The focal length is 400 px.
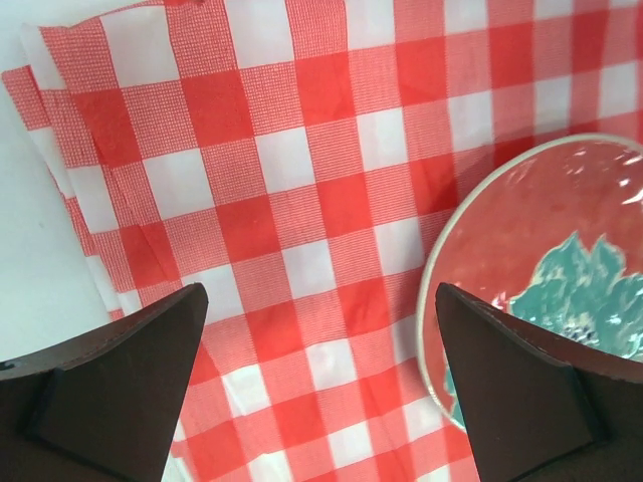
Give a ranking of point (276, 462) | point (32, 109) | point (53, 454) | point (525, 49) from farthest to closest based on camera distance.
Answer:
point (276, 462), point (525, 49), point (32, 109), point (53, 454)

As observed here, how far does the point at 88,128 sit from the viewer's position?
0.19m

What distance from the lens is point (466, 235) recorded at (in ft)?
0.75

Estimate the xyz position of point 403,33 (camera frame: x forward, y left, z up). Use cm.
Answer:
(20.6, -4.2, 11.3)

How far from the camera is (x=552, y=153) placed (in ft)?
0.75

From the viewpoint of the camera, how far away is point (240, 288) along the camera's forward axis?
22.0 centimetres

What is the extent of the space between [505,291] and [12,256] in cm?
28.6

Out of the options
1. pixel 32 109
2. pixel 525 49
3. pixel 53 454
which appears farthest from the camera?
pixel 525 49

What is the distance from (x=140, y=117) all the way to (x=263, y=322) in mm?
126

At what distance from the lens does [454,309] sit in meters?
0.13

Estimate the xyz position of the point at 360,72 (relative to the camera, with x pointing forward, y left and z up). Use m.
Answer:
(0.205, -0.019, 0.091)

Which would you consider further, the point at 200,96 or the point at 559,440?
the point at 200,96

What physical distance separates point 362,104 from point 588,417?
0.587 feet

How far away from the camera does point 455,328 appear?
0.421 ft

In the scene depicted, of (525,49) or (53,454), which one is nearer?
(53,454)

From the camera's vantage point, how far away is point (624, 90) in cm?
25.2

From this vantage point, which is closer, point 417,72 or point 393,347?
point 417,72

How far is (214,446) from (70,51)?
0.745 ft

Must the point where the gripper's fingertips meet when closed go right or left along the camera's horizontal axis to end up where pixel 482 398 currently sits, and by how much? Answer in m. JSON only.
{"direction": "right", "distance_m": 0.045}

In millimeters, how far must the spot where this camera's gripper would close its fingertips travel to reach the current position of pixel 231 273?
83

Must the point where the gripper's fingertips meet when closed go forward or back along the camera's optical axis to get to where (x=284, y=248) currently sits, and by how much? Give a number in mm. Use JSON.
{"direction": "forward", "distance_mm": 71}

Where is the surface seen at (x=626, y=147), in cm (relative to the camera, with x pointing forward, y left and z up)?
(24.0, -18.6, 6.2)

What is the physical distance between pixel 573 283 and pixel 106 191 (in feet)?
0.97

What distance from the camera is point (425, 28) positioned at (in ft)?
0.69

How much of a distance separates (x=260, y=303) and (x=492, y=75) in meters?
0.19

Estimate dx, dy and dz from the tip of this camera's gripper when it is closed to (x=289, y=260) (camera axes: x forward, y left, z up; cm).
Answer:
(7.4, 1.8, 1.0)

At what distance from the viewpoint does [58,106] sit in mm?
184
